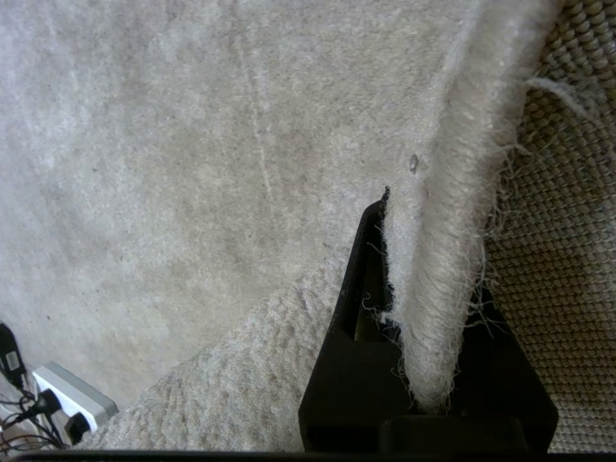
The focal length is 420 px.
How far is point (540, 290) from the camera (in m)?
0.196
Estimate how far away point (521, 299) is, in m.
0.201
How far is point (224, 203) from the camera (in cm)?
33.4
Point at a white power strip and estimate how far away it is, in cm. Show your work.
Location: (79, 398)
Endpoints: (62, 410), (82, 380)
Span in pixels = √((82 − 62)² + (410 − 380)²) = 36 px
Actual span ≈ 5.7 cm
Distance = focal length × actual span ÷ span in pixels = 420 × 5.7 ÷ 36 = 66.5 cm
